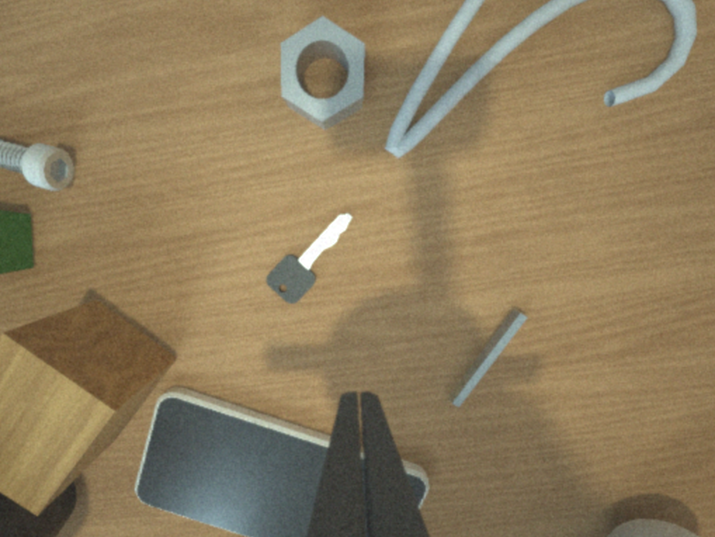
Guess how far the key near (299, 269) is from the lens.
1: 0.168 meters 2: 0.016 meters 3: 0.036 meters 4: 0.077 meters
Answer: 1
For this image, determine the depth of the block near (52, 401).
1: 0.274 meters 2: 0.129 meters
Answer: 2
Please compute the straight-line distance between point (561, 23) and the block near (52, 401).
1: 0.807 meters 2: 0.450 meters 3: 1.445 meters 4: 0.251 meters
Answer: 4
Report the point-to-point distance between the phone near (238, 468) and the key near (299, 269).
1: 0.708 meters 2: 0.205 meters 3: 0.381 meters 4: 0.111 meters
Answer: 4
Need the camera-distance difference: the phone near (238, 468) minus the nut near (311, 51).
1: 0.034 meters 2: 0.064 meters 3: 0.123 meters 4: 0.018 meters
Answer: 1
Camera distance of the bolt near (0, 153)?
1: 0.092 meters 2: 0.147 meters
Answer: 2
